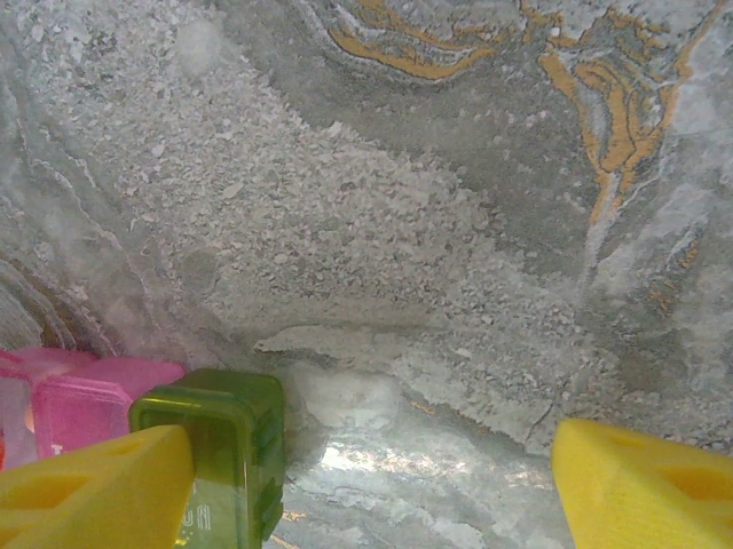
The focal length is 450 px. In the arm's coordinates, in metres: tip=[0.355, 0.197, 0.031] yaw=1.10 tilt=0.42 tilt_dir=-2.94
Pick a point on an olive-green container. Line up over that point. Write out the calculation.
Olive-green container: at (230, 412)
Spot straight below the gripper: (389, 413)
Gap right in the picture ≈ -0.030 m
Gap up in the picture ≈ 0.006 m
Picture right, in the arm's axes = (cos(yaw), sin(yaw)) = (cos(1.10), sin(1.10)) = (0.454, 0.891)
Picture up, in the arm's axes = (-sin(yaw), cos(yaw)) = (-0.891, 0.454)
Move = gap right · picture right + gap up · picture up = -0.030 · (0.454, 0.891) + 0.006 · (-0.891, 0.454) = (-0.019, -0.024) m
New position = tip + move = (0.355, 0.197) + (-0.019, -0.024) = (0.336, 0.173) m
Length of the move = √((-0.019)² + (-0.024)²) = 0.031 m
Lined up already (within 0.02 m)? 0.031 ≥ 0.02, so no
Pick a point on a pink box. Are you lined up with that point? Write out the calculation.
Pink box: at (80, 405)
Spot straight below the gripper: (389, 413)
Gap right in the picture ≈ -0.069 m
Gap up in the picture ≈ 0.004 m
Picture right, in the arm's axes = (cos(yaw), sin(yaw)) = (cos(1.10), sin(1.10)) = (0.454, 0.891)
Picture up, in the arm's axes = (-sin(yaw), cos(yaw)) = (-0.891, 0.454)
Move = gap right · picture right + gap up · picture up = -0.069 · (0.454, 0.891) + 0.004 · (-0.891, 0.454) = (-0.035, -0.060) m
New position = tip + move = (0.355, 0.197) + (-0.035, -0.060) = (0.320, 0.137) m
Length of the move = √((-0.035)² + (-0.060)²) = 0.069 m
Lined up (within 0.02 m)? 0.069 ≥ 0.02, so no
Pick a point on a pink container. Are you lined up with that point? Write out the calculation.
Pink container: at (26, 366)
Spot straight below the gripper: (389, 413)
Gap right in the picture ≈ -0.091 m
Gap up in the picture ≈ 0.011 m
Picture right, in the arm's axes = (cos(yaw), sin(yaw)) = (cos(1.10), sin(1.10)) = (0.454, 0.891)
Picture up, in the arm's axes = (-sin(yaw), cos(yaw)) = (-0.891, 0.454)
Move = gap right · picture right + gap up · picture up = -0.091 · (0.454, 0.891) + 0.011 · (-0.891, 0.454) = (-0.051, -0.076) m
New position = tip + move = (0.355, 0.197) + (-0.051, -0.076) = (0.304, 0.121) m
Length of the move = √((-0.051)² + (-0.076)²) = 0.092 m
Lined up (within 0.02 m)? 0.092 ≥ 0.02, so no
